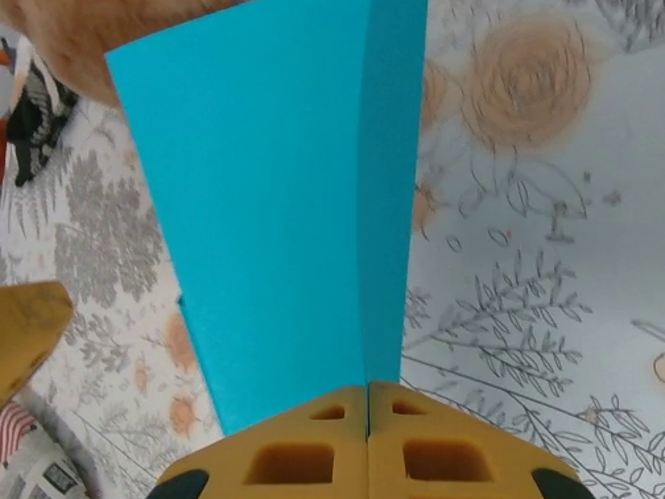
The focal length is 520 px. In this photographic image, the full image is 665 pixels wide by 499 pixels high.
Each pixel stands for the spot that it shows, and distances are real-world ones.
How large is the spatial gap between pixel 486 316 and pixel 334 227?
0.076 metres

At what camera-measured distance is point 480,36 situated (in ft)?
0.529

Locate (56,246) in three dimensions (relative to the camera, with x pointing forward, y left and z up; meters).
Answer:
(0.401, 0.206, 0.003)

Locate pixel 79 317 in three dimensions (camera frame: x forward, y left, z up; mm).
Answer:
(368, 172, -46)

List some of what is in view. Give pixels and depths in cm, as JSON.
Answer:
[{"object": "paper plane", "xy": [272, 223], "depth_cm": 11.1}]

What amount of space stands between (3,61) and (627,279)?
1.981 feet

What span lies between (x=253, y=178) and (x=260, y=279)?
22mm

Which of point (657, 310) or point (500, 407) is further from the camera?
point (500, 407)

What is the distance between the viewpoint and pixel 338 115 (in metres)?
0.101

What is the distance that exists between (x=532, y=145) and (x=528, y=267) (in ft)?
0.119

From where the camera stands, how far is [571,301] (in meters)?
0.142

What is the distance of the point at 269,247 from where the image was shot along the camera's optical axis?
0.112 m

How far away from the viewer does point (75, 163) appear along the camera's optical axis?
38.0 centimetres

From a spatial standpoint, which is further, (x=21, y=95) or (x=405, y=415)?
(x=21, y=95)

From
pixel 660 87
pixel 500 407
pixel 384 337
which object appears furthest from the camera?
pixel 500 407

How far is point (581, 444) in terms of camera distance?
0.461 ft

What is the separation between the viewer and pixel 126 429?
1.048ft

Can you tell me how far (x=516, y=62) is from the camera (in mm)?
153
